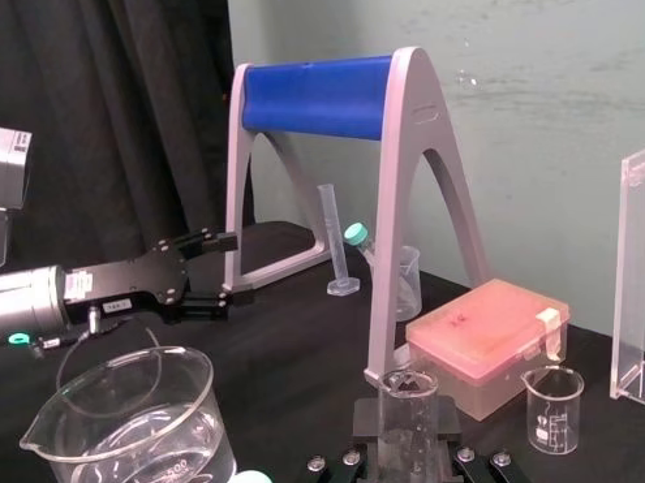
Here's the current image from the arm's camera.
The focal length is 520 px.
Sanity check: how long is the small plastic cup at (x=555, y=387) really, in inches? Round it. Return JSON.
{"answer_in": 2}
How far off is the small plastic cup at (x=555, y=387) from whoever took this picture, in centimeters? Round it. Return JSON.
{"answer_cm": 37}
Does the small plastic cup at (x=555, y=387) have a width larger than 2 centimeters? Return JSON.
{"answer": true}
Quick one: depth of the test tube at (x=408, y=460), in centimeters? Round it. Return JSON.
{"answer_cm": 15}
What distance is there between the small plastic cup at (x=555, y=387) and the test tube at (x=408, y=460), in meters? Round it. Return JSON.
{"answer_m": 0.25}
